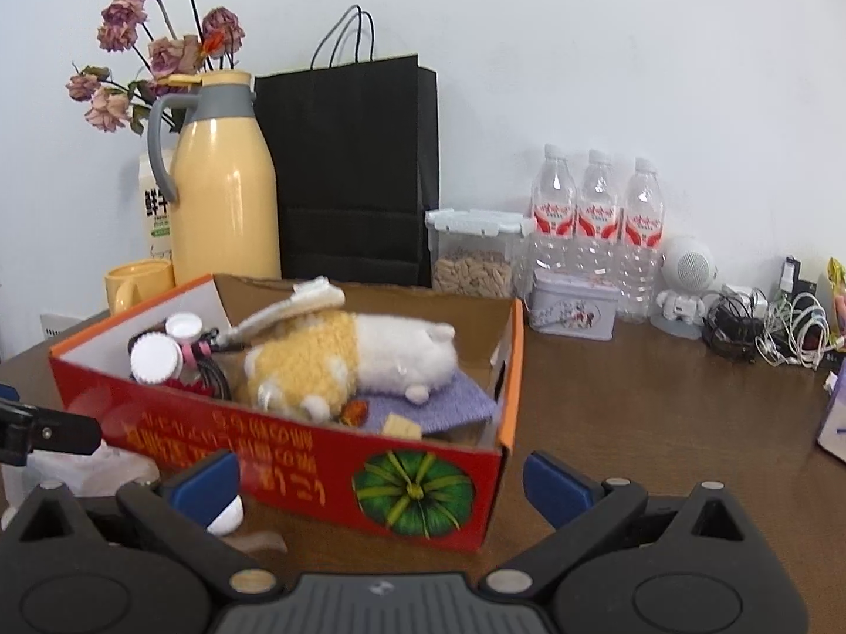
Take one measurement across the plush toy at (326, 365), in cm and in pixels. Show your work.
Actual span: about 12.8 cm
Edge pixels: (247, 380), (453, 343)
Apparent span = sqrt((453 - 247)^2 + (380 - 343)^2) = 209 px
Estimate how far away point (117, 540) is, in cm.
7.3
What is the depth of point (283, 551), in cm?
20.7
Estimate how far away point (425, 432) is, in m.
0.260
